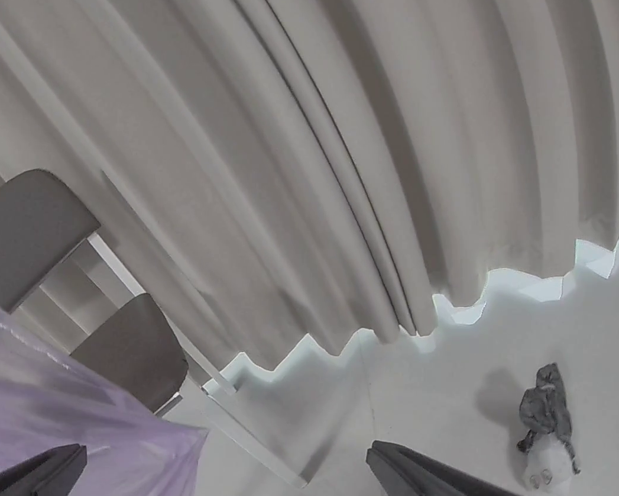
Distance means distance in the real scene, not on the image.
Next, the distance between the spot at (x=431, y=255) and the spot at (x=389, y=356).

Roughly 10.3 inches

Say the depth of the spot at (x=448, y=64).

Roughly 20.0 inches

How far do you reckon the spot at (x=448, y=64) is from the spot at (x=259, y=433)?

Roughly 35.0 inches

Please report the distance between the lens and the spot at (x=196, y=55).

Roughly 19.3 inches

From the spot at (x=261, y=411), how far is the spot at (x=217, y=65)?

Roughly 31.9 inches

